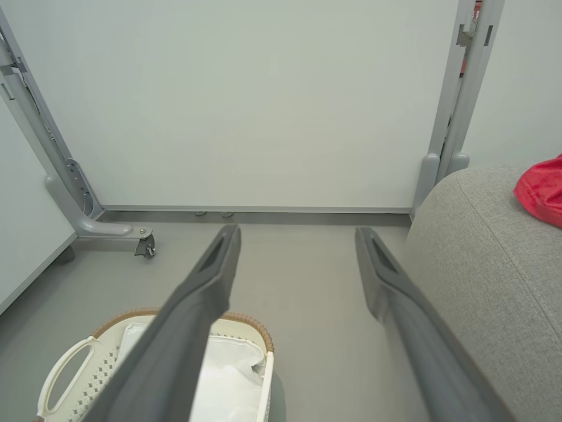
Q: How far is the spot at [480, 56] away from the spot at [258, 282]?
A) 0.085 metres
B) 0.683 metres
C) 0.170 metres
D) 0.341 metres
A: B
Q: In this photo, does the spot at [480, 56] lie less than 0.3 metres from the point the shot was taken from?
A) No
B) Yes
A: A
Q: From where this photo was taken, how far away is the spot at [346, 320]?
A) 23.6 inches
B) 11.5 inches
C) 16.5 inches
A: A
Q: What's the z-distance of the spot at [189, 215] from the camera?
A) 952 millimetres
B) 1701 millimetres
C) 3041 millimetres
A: A
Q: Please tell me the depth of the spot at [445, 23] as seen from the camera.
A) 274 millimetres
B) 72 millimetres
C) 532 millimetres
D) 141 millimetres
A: C
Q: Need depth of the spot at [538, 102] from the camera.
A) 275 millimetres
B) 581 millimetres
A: B
